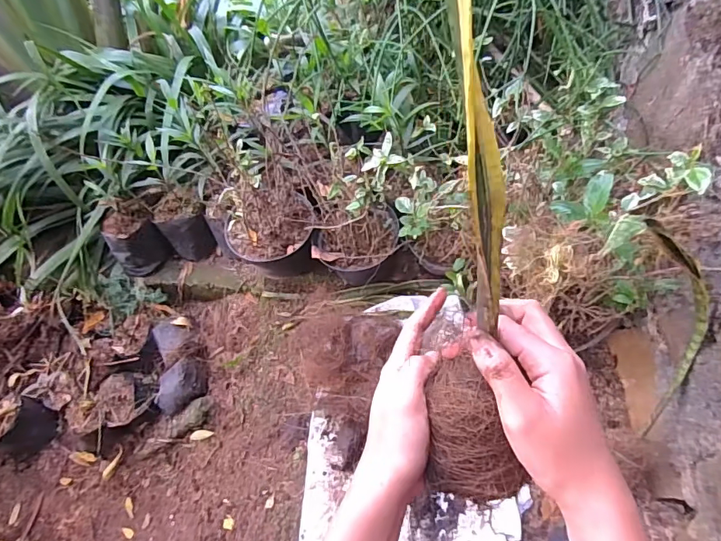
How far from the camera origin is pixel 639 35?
71.9 cm

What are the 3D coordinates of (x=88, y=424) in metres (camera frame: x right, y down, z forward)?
(-0.615, 0.348, 1.059)

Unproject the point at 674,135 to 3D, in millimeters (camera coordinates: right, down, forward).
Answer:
(431, -185, 642)

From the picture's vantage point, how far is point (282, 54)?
949 mm

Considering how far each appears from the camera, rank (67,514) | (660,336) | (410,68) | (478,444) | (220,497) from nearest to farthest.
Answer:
1. (478,444)
2. (660,336)
3. (410,68)
4. (220,497)
5. (67,514)

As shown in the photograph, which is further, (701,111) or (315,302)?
(315,302)

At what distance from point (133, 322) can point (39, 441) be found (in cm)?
38.9

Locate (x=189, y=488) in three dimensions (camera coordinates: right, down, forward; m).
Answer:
(-0.378, 0.481, 1.032)

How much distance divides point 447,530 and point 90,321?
0.949 metres

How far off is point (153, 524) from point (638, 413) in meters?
1.015

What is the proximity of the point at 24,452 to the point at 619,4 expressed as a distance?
1.580m

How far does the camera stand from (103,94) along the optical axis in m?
1.049

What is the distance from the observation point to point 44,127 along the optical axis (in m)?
1.041

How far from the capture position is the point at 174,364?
3.522 ft

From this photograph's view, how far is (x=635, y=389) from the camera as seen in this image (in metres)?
0.821

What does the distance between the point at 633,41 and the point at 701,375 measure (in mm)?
512

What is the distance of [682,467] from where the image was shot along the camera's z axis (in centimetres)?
68.9

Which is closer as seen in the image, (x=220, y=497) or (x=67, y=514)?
(x=220, y=497)

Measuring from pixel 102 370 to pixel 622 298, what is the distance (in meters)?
1.078

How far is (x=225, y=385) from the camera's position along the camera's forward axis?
41.95 inches

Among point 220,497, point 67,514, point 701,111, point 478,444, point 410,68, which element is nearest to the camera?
point 478,444

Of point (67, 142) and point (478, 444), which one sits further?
point (67, 142)

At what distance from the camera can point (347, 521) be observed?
0.287 m
